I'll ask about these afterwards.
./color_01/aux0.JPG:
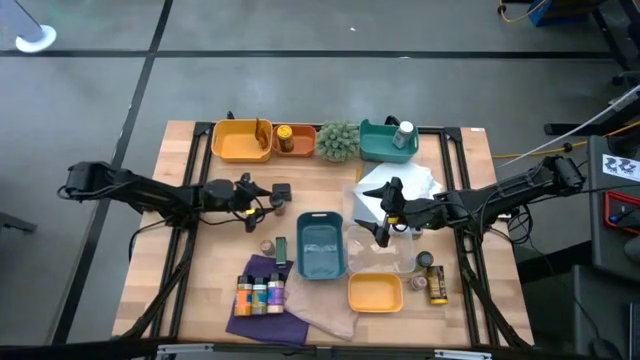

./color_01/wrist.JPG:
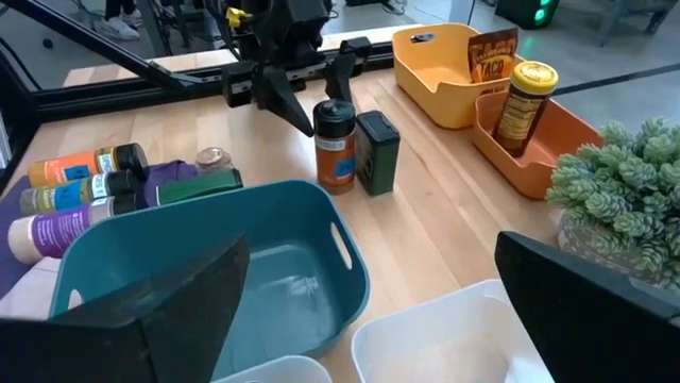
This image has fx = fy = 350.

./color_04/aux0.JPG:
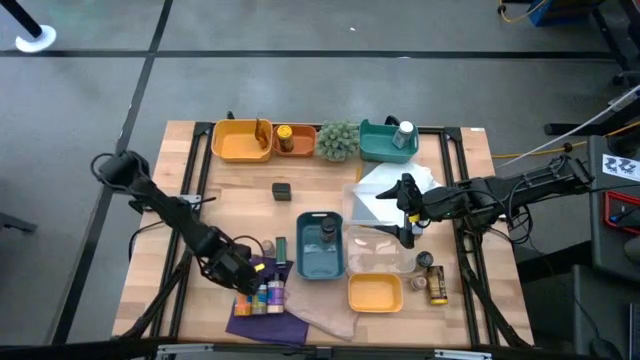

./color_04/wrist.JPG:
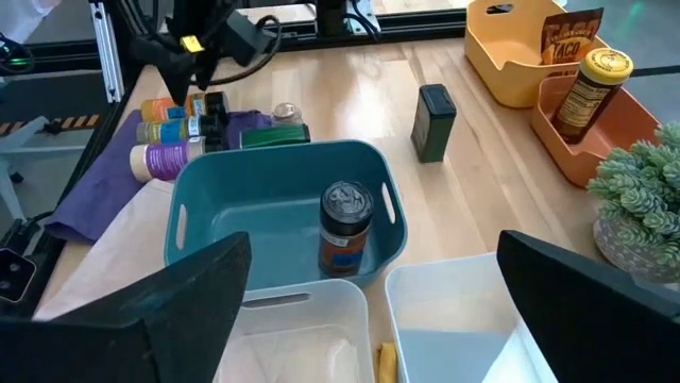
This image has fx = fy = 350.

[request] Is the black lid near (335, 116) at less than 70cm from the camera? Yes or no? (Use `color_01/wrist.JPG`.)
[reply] Yes.
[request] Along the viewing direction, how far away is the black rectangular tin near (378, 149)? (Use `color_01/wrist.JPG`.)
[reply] About 36.6cm.
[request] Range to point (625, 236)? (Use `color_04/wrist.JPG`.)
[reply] About 29.0cm.
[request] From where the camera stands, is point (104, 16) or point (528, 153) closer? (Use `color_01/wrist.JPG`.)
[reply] Point (528, 153).
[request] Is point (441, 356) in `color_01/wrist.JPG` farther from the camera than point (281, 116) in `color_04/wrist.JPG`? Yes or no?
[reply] No.
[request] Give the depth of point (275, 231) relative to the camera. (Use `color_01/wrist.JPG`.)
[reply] About 34.5cm.
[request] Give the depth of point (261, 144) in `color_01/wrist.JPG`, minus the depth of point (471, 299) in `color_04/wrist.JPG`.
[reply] 15.9cm.
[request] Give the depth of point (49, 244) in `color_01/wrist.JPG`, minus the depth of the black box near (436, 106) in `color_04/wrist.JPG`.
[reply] -8.0cm.
